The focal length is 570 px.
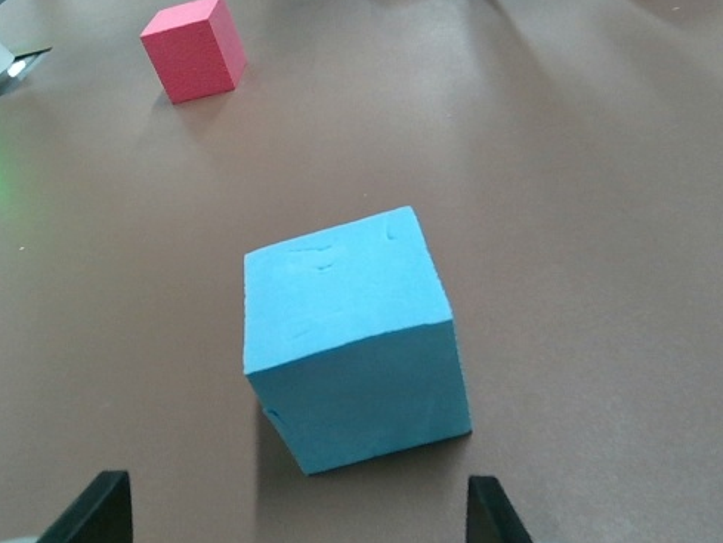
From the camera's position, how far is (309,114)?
413 mm

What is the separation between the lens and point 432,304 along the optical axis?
170mm

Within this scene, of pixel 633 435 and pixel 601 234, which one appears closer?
pixel 633 435

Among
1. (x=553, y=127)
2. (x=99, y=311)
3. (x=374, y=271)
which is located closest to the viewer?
(x=374, y=271)

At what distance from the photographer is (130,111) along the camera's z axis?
0.499m

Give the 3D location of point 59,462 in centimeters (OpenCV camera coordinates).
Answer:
(-12.7, 8.0, 23.4)

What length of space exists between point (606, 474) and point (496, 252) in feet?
0.372

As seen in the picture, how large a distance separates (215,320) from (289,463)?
9.3 cm

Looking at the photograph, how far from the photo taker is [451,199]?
0.305 meters

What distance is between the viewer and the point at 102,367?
0.270 meters

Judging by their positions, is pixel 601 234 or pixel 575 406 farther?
pixel 601 234

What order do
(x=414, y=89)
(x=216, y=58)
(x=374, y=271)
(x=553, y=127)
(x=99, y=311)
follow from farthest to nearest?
(x=216, y=58), (x=414, y=89), (x=553, y=127), (x=99, y=311), (x=374, y=271)

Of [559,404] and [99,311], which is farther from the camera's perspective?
[99,311]

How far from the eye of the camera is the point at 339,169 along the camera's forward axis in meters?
0.351

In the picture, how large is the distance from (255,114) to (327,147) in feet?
0.305

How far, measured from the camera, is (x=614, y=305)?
230 millimetres

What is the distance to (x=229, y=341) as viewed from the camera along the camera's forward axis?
0.264 m

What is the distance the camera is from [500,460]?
193 mm

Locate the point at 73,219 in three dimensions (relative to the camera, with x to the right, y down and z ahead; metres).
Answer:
(-0.197, -0.035, 0.382)

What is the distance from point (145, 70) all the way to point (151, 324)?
1.264 ft

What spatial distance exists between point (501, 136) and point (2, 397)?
0.982ft

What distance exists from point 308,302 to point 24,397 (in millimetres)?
176

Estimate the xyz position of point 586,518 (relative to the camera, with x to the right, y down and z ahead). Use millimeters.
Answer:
(68, 75, 174)
